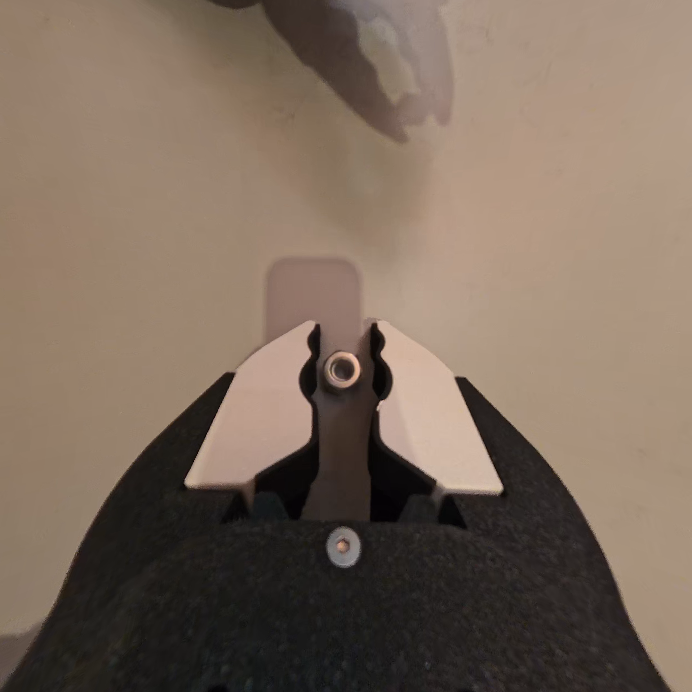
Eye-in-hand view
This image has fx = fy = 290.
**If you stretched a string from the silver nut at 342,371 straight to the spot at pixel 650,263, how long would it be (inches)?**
About 6.6 in

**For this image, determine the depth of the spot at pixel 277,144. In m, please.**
About 0.154 m

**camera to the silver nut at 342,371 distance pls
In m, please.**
About 0.143 m

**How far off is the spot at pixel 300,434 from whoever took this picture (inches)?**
About 2.9 in

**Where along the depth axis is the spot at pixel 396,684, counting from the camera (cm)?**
About 3.6 cm

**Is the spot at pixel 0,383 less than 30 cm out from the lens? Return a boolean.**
True

